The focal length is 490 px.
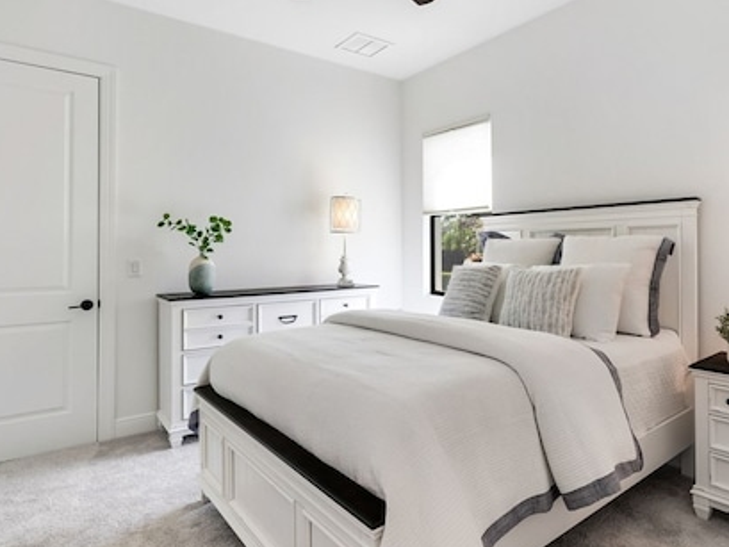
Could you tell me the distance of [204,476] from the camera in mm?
2462

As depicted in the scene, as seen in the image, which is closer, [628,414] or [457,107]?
[628,414]

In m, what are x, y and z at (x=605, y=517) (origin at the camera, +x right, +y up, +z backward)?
(1.09, -1.10, -2.11)

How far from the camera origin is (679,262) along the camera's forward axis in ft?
8.11

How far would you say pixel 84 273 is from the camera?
11.2 ft

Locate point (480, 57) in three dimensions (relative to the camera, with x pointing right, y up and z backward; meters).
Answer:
(0.95, 1.75, -3.79)

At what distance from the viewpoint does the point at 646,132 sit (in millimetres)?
2667

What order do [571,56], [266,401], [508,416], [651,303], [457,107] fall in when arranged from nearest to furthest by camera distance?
1. [508,416]
2. [266,401]
3. [651,303]
4. [571,56]
5. [457,107]

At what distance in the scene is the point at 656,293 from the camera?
2.41 m

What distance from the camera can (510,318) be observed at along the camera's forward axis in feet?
8.06

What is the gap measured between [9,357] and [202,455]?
1552 millimetres

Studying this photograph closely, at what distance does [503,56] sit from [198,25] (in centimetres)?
227

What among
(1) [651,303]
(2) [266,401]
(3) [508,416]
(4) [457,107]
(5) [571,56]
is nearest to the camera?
(3) [508,416]

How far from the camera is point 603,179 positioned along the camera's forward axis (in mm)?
2921

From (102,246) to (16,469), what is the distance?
1340 millimetres

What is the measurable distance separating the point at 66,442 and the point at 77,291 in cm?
94

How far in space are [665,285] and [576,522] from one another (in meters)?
1.44

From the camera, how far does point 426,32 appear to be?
3.62 m

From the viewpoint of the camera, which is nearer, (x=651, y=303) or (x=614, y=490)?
(x=614, y=490)

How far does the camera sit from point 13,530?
2432 mm

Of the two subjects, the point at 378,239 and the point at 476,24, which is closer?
the point at 476,24

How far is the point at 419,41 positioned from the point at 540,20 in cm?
97

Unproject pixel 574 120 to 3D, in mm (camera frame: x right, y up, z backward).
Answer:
(1422, 1033, -3076)
